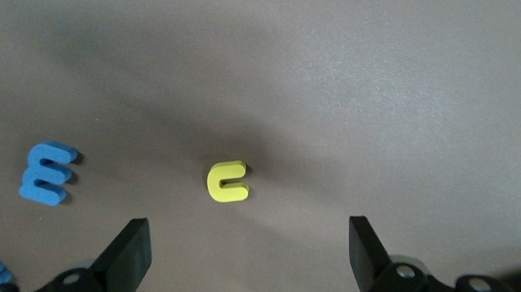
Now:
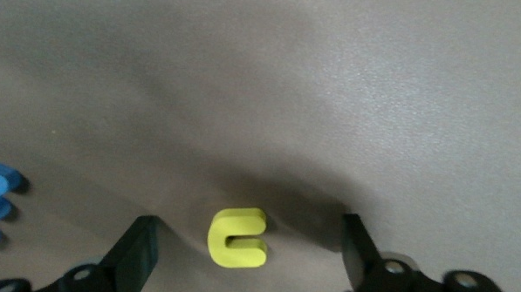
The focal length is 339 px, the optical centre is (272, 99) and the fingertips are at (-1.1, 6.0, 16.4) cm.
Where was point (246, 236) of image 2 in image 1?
[233, 179]
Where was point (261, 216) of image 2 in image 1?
[243, 165]
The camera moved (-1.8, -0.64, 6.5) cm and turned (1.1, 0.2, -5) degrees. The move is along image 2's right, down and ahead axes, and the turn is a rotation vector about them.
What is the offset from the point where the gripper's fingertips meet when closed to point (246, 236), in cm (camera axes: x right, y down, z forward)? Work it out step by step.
Match in image 1: (233, 179)
Lens distortion: small
Corrected for the turn = (233, 179) rotated by (-1.1, -0.2, 5) degrees = (224, 182)
Shift in y = 182 - 236 = -54 px
Pixels from centre = 182 - 99 = 83 px
Depth = (focal length · move down - pixels from centre · move ahead) / shift = (339 · (-0.64) - 83 · 6.5) / (-54) = (-216.96 - 539.5) / (-54) = -756.46 / (-54) = 14.0 cm
Right of the camera = (x - centre x) · depth / focal length = (246 - 272) · 14.0 / 339 = -1.1 cm
Down from the camera = (y - centre y) · depth / focal length = (236 - 99) · 14.0 / 339 = 5.7 cm
From the fingertips = (right, down, depth) - fingertips = (-1.1, 5.7, 14.0) - (-1.1, 6.0, 16.4) = (0.0, -0.3, -2.4) cm
Between the fingers? yes
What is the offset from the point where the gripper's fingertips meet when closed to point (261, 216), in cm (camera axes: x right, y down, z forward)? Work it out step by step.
Match in image 1: (243, 165)
Lens distortion: small
Corrected for the turn = (243, 165) rotated by (-1.1, -0.2, 5) degrees = (236, 169)
Shift in y = 169 - 216 = -47 px
Pixels from centre = 169 - 99 = 70 px
Depth = (focal length · move down - pixels from centre · move ahead) / shift = (339 · (-0.64) - 70 · 6.5) / (-47) = (-216.96 - 455) / (-47) = -671.96 / (-47) = 14.3 cm
Right of the camera = (x - centre x) · depth / focal length = (261 - 272) · 14.3 / 339 = -0.5 cm
Down from the camera = (y - centre y) · depth / focal length = (216 - 99) · 14.3 / 339 = 4.9 cm
From the fingertips = (right, down, depth) - fingertips = (-0.5, 4.9, 14.3) - (-1.1, 6.0, 16.4) = (0.6, -1.1, -2.1) cm
Between the fingers? maybe
